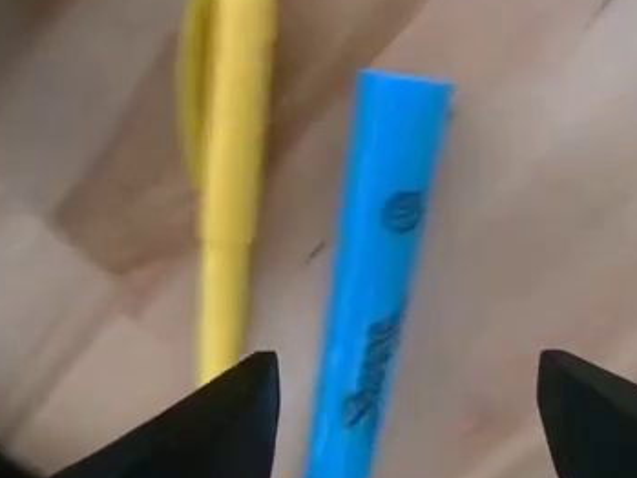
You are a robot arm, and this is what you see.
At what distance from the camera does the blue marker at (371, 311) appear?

I'd say 12.0 centimeters.

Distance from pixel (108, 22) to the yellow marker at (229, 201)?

That's roughly 4.3 centimeters.

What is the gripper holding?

Nothing, it appears empty

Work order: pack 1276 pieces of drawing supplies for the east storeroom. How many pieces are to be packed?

The work order calls for 1276 pieces to be packed.

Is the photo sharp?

No, the photo is rather blurry and lacks fine detail.

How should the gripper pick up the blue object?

Close the fingers gently across its narrow sides, near the middle, so that it doesn't roll or slip.

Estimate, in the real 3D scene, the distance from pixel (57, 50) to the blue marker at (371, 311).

8.3 centimeters

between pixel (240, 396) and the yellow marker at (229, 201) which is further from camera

That would be the yellow marker at (229, 201).

